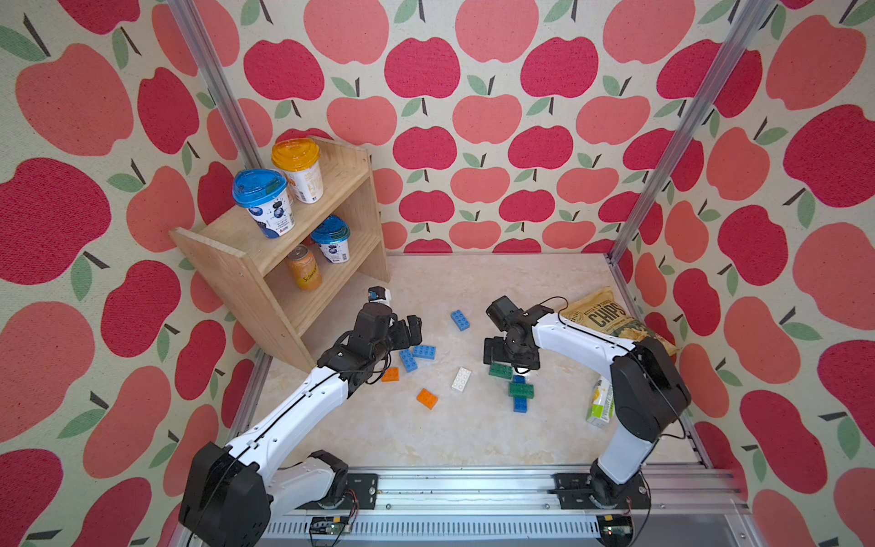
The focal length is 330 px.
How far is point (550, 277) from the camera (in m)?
1.172
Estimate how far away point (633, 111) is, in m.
0.884
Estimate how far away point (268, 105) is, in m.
0.863
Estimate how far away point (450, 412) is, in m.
0.879
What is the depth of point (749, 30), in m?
0.717
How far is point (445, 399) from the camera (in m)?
0.898
